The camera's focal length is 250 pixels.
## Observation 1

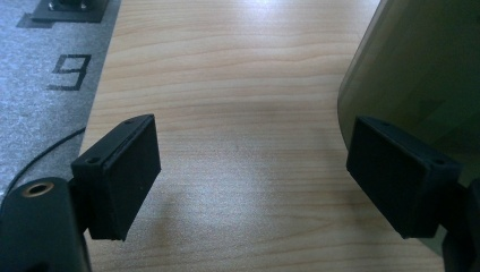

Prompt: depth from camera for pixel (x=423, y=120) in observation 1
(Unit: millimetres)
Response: about 87mm

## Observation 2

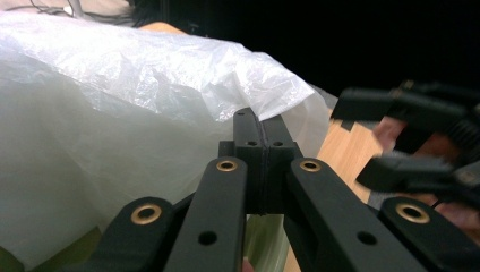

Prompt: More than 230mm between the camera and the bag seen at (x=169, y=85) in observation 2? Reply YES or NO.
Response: NO

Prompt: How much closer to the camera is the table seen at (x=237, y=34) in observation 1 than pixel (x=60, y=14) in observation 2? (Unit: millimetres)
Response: 1499mm

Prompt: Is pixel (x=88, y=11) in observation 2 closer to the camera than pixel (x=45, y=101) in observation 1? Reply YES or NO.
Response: NO

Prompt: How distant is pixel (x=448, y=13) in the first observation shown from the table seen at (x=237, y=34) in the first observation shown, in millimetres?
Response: about 130mm

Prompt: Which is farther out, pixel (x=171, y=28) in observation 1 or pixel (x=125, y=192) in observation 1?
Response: pixel (x=171, y=28) in observation 1

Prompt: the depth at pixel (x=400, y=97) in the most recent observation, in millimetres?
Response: about 180mm

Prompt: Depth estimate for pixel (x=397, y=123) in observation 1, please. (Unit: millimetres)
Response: about 94mm

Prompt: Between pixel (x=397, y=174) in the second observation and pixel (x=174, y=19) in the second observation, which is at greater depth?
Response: pixel (x=174, y=19) in the second observation

